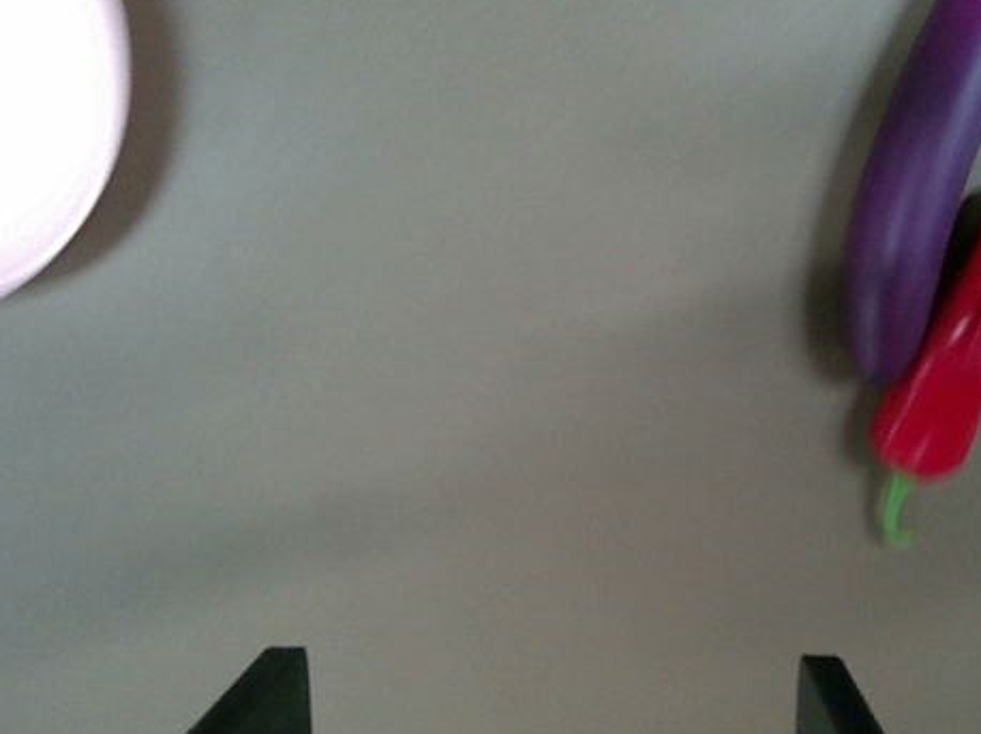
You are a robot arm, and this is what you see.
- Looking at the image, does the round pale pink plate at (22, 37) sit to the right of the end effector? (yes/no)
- no
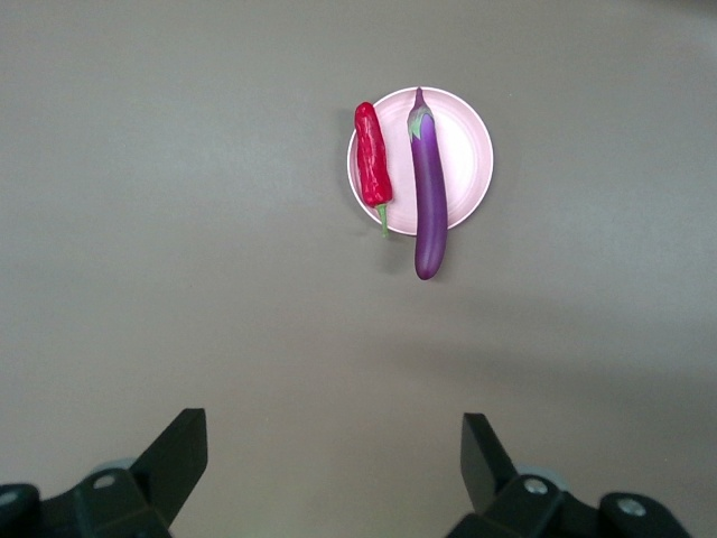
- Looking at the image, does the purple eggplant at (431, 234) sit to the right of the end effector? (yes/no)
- yes
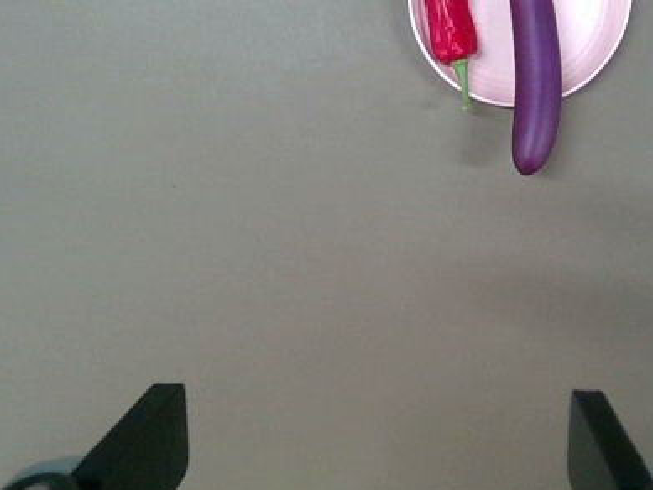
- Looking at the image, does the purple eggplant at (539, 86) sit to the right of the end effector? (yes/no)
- yes
